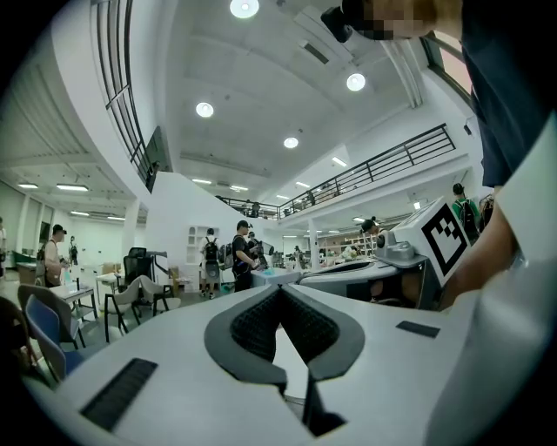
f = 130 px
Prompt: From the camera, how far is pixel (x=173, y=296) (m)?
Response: It's roughly 1.60 m from the lens.

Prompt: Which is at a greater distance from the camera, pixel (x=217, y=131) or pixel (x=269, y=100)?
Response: The more distant is pixel (x=217, y=131).

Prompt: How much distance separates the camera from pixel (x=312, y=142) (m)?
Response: It's 6.05 m away.

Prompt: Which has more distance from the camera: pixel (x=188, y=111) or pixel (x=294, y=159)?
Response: Pixel (x=294, y=159) is deeper.

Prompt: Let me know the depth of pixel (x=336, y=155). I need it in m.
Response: Approximately 6.42 m.

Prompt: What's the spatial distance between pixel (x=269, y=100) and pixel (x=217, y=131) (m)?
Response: ~2.80 m

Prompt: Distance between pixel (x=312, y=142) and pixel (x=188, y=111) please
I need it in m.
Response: Roughly 5.78 m in a straight line.

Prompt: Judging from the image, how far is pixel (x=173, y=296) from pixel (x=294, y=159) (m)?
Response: Somewhere around 7.90 m.

